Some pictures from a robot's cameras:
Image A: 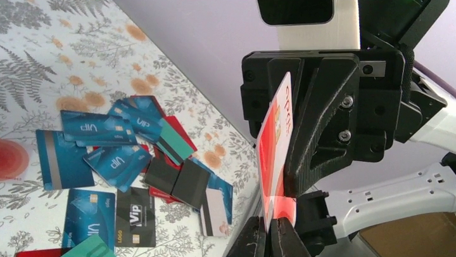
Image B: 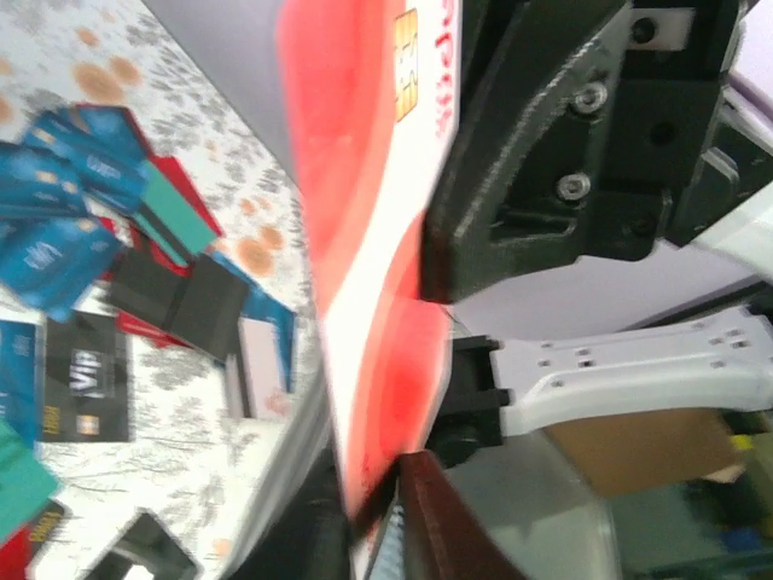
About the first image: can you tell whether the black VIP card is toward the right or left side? left
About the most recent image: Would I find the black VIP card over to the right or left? left
